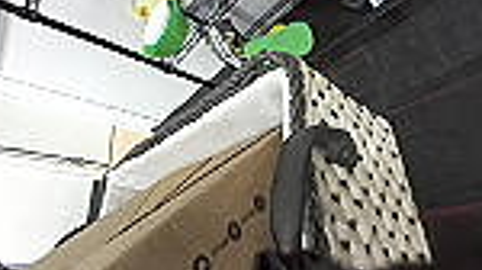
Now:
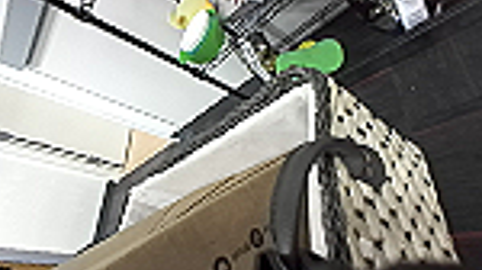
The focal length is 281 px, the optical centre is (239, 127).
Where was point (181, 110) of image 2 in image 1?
[157, 105]
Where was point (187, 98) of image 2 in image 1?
[162, 93]
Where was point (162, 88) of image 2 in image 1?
[135, 83]
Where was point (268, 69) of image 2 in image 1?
[239, 56]
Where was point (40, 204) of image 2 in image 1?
[24, 211]
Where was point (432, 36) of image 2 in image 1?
[401, 11]
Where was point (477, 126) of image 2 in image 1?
[449, 102]
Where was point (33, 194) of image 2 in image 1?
[16, 202]
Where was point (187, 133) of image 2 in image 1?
[168, 127]
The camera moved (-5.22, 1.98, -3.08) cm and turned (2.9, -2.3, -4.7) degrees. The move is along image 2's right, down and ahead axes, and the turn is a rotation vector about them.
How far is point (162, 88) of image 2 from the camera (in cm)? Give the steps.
Match in image 1: (135, 83)
Lens distortion: small
Corrected for the turn = (135, 83) rotated by (-2.9, 2.3, 4.7) degrees = (152, 90)
Disparity in x = 152 - 162 = -10 px
Pixels from centre = 152 - 239 = -87 px
Depth = (focal length * move right - pixels from centre * move ahead) / disparity = (281 * (-5.22) - (-87) * (-3.08)) / (-10) = (-1466.82 - 267.96) / (-10) = -1734.78 / (-10) = 173.5 cm
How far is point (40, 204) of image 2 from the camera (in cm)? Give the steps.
Match in image 1: (24, 211)
Lens distortion: small
Corrected for the turn = (24, 211) rotated by (-2.9, 2.3, 4.7) degrees = (32, 207)
Disparity in x = 32 - 40 = -8 px, too small to triangulate
Estimated depth: about 264.1 cm
